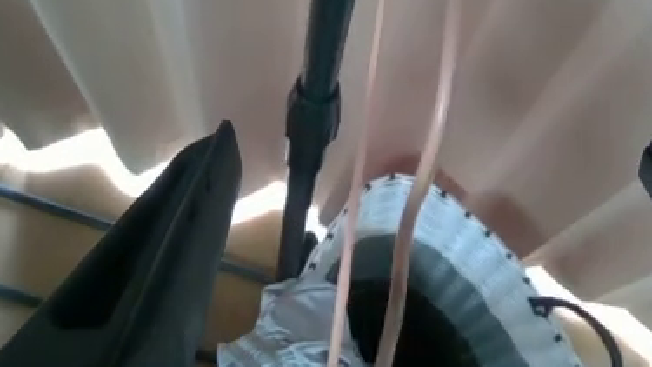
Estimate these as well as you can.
The distance from the camera to the spot at pixel (x=54, y=169) is 107 cm.
From the viewpoint of this photo, the spot at pixel (x=268, y=106) is 82 cm away.
The camera sees the spot at pixel (x=510, y=343) at a depth of 75 cm.
The distance between the camera and the spot at pixel (x=491, y=103) comes out to 72 cm.
The distance between the lens and the spot at pixel (x=150, y=40) is 72 cm.
Relative to the camera, the spot at pixel (x=183, y=26) sits at a depth of 70 cm.
